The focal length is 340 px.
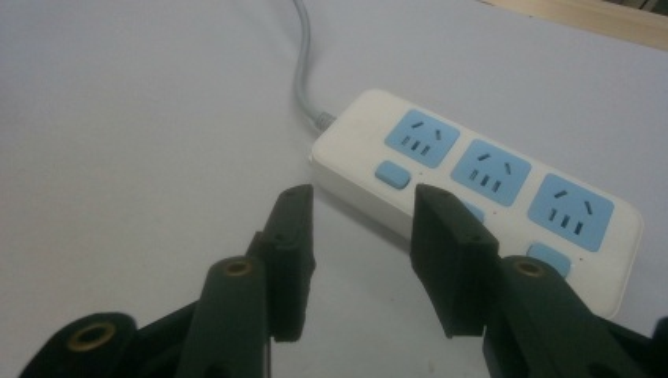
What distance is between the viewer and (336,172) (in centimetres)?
18.9

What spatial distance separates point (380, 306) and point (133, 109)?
0.758 ft

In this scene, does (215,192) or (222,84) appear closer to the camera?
(215,192)

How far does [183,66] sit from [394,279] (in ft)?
0.789

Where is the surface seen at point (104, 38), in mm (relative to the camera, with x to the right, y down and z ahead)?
(-209, -138, 311)

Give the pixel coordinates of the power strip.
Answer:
(481, 178)

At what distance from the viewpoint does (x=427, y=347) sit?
0.167m

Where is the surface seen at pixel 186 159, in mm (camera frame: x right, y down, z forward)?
(-100, -20, 233)

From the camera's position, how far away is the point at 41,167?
235 millimetres

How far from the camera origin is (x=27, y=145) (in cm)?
24.6

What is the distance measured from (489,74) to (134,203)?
270 mm

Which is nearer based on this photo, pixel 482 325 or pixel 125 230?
pixel 482 325

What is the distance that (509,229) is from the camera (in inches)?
6.53

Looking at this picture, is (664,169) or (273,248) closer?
(273,248)

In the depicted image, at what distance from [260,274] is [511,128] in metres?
0.226

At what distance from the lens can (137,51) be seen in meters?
0.299

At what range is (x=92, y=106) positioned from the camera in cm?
26.5

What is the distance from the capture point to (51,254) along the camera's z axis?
0.656 ft
